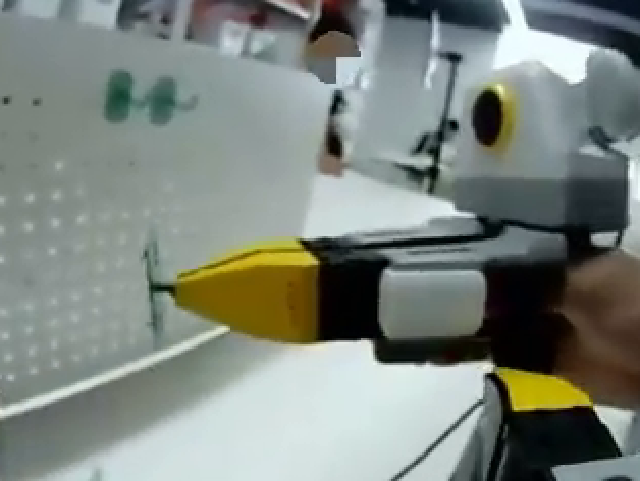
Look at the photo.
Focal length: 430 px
Question: Where along the depth axis is pixel column 84, row 414, counting from the camera in cm? A rough figure will do.
Answer: 37

Question: Pixel column 33, row 70 or pixel column 241, row 100, farther from camera?
Answer: pixel column 241, row 100

Question: what depth is pixel column 284, row 412 at
Report lengths in cm. A rough figure will do.
Answer: 48

Question: pixel column 243, row 74 further from lens than pixel column 530, row 390
Answer: yes

Question: Say whether pixel column 198, row 162 is located less than 90 centimetres from the camera that shot this.
Answer: yes

Question: Taking depth into account, what's the distance between pixel column 33, row 70 and pixel column 241, row 100 in cm? A rough figure will do.
Answer: 25

